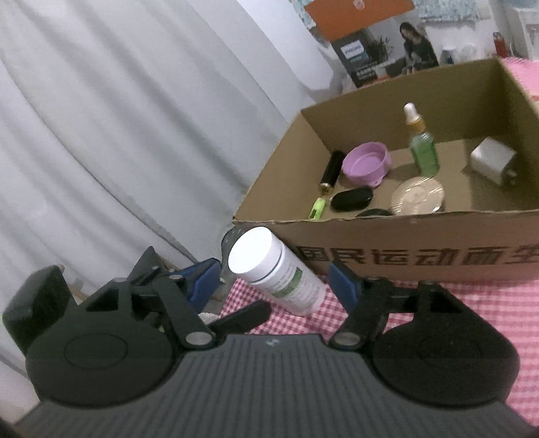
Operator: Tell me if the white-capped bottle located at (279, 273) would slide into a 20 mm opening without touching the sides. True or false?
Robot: false
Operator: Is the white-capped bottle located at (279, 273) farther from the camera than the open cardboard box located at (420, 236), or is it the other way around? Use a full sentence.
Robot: Ranking the white-capped bottle located at (279, 273) and the open cardboard box located at (420, 236) by depth, the farther comes out as the white-capped bottle.
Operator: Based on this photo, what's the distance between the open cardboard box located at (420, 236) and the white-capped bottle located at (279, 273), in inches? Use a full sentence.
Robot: The white-capped bottle located at (279, 273) lies at a distance from the open cardboard box located at (420, 236) of about 5.0 in.
